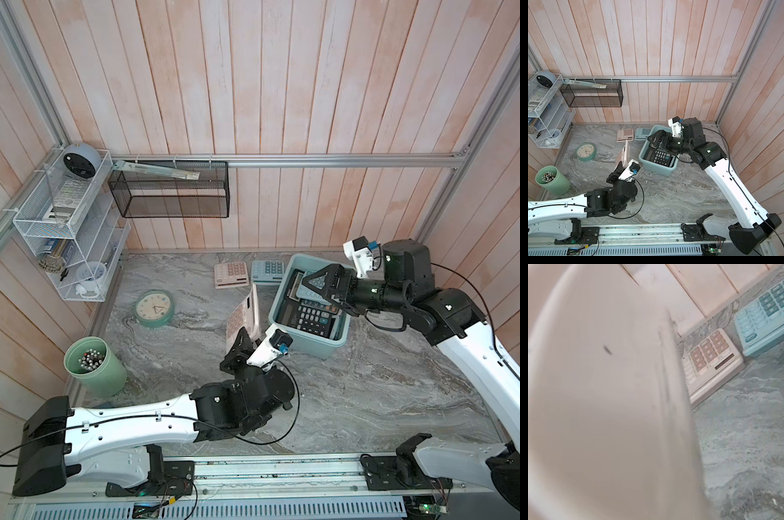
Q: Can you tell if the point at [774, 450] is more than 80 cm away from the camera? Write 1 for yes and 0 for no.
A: 0
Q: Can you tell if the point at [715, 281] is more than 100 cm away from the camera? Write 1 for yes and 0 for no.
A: 0
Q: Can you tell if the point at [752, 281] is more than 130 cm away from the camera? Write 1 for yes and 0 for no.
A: 0
